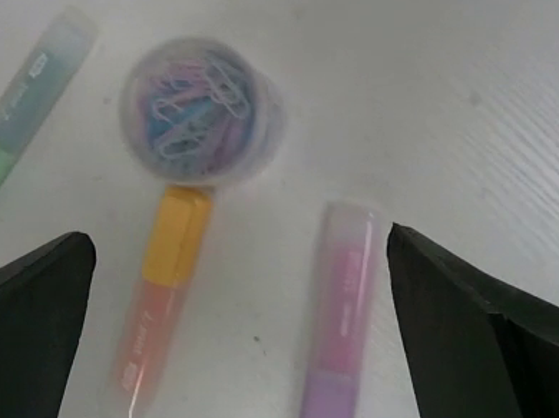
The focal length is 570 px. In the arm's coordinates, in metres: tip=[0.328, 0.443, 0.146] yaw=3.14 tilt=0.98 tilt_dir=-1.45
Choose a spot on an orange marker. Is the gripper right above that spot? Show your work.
Orange marker: at (185, 211)
Where the gripper would land: (293, 233)
Gap right in the picture ≈ -0.048 m
Gap up in the picture ≈ 0.011 m
Picture right, in the arm's axes = (cos(yaw), sin(yaw)) = (cos(3.14), sin(3.14)) = (-1.000, 0.002)
Picture up, in the arm's axes = (-sin(yaw), cos(yaw)) = (-0.002, -1.000)
Move = gap right · picture right + gap up · picture up = -0.048 · (-1.000, 0.002) + 0.011 · (-0.002, -1.000) = (0.048, -0.011) m
Target = tip + move = (0.328, 0.443) + (0.048, -0.011) = (0.376, 0.432) m
Length of the move = √(0.048² + (-0.011)²) = 0.049 m
Lined up (within 0.02 m)? 0.049 ≥ 0.02, so no
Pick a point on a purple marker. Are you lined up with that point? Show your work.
Purple marker: at (347, 261)
Where the gripper would land: (293, 233)
Gap right in the picture ≈ 0.024 m
Gap up in the picture ≈ -0.012 m
Picture right, in the arm's axes = (cos(yaw), sin(yaw)) = (cos(3.14), sin(3.14)) = (-1.000, 0.002)
Picture up, in the arm's axes = (-sin(yaw), cos(yaw)) = (-0.002, -1.000)
Move = gap right · picture right + gap up · picture up = 0.024 · (-1.000, 0.002) + (-0.012) · (-0.002, -1.000) = (-0.024, 0.012) m
Target = tip + move = (0.328, 0.443) + (-0.024, 0.012) = (0.304, 0.455) m
Length of the move = √((-0.024)² + 0.012²) = 0.027 m
Lined up (within 0.02 m)? 0.027 ≥ 0.02, so no
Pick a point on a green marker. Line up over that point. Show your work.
Green marker: at (63, 46)
Where the gripper would land: (293, 233)
Gap right in the picture ≈ -0.112 m
Gap up in the picture ≈ 0.094 m
Picture right, in the arm's axes = (cos(yaw), sin(yaw)) = (cos(3.14), sin(3.14)) = (-1.000, 0.002)
Picture up, in the arm's axes = (-sin(yaw), cos(yaw)) = (-0.002, -1.000)
Move = gap right · picture right + gap up · picture up = -0.112 · (-1.000, 0.002) + 0.094 · (-0.002, -1.000) = (0.112, -0.094) m
Target = tip + move = (0.328, 0.443) + (0.112, -0.094) = (0.440, 0.349) m
Length of the move = √(0.112² + (-0.094)²) = 0.146 m
Lined up to begin with (within 0.02 m)? 0.146 ≥ 0.02, so no
